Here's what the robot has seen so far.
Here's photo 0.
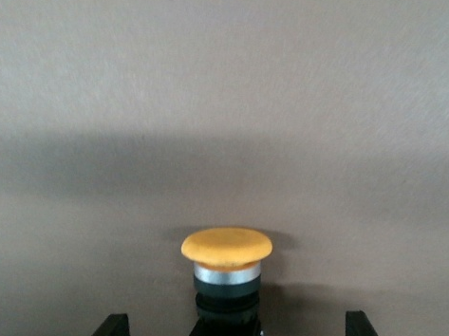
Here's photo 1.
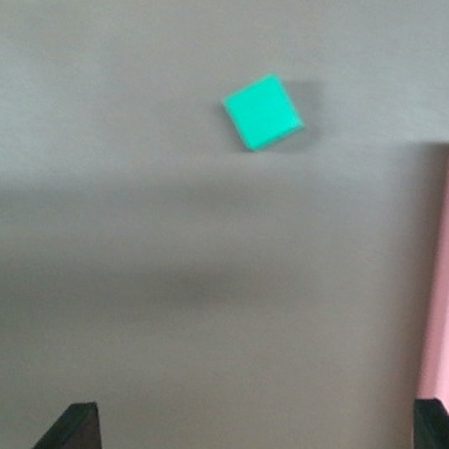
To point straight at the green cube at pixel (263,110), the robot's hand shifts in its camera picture up.
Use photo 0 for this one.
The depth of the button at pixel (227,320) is 6.2 inches.
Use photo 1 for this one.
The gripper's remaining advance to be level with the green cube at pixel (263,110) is 11.5 inches.
